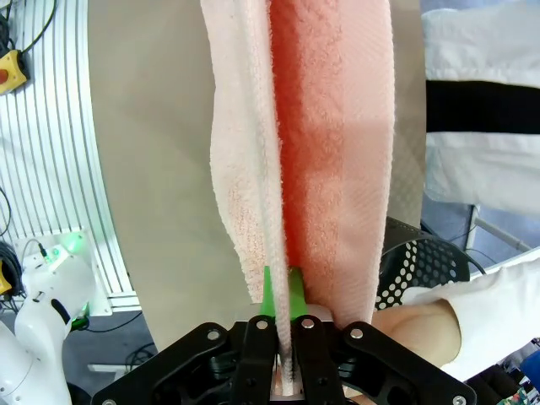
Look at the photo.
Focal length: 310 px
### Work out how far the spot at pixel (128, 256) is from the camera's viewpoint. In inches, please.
About 20.2in from the camera.

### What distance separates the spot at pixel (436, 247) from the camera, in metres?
Around 0.460m.

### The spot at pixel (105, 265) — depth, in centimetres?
Looks like 65.2cm.

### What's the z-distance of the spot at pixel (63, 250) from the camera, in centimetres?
60.0cm or so.

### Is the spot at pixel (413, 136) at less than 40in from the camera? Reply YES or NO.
YES

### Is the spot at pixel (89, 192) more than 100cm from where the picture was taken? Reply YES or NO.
NO

